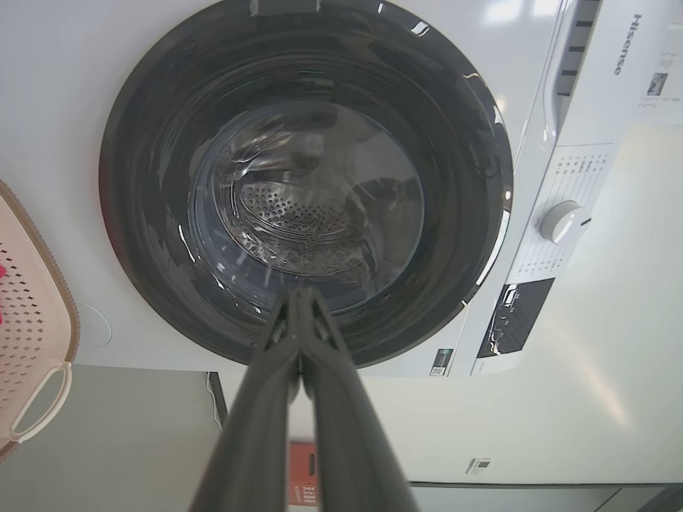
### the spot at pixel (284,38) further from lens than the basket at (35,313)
no

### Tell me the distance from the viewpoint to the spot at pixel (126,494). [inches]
33.3 in

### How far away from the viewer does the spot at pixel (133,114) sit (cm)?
34.4 cm

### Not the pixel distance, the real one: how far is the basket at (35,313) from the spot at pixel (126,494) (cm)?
68.9 cm

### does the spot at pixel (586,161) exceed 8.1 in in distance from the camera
yes

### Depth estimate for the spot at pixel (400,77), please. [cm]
34.5 cm

